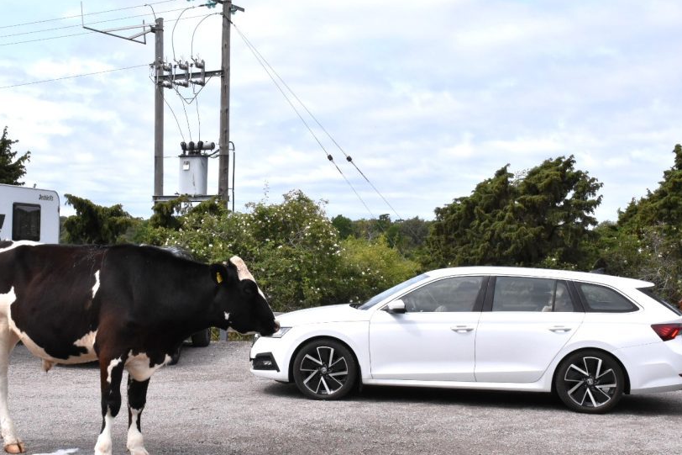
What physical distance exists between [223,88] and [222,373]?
484 inches

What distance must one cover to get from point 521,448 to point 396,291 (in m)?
3.03

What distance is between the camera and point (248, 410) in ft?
32.5

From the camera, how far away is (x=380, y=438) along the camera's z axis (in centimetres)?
856

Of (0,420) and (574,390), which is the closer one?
(0,420)

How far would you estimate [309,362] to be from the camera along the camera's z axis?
10.6 metres

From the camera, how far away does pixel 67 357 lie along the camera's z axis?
291 inches

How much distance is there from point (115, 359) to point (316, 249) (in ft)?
43.3

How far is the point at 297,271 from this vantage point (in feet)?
63.9

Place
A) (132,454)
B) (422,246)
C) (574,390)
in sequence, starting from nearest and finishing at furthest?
(132,454)
(574,390)
(422,246)

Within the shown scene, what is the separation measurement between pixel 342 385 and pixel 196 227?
1162cm

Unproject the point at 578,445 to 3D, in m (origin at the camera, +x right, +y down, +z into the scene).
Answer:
(2.18, 2.00, 8.45)

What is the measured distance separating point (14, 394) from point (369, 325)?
14.2 feet

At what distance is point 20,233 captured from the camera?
1577 centimetres

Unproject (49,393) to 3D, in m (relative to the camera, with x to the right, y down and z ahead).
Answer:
(-3.55, 2.01, 10.97)

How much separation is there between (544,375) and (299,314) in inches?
117

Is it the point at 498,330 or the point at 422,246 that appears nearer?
the point at 498,330

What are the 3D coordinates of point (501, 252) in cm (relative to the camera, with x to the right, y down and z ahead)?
(691, 109, 3951)

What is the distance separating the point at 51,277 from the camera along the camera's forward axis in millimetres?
7477

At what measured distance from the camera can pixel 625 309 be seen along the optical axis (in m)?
10.3

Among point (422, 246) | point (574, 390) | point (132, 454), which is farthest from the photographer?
point (422, 246)

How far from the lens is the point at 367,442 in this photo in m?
8.37

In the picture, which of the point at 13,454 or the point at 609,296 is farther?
the point at 609,296
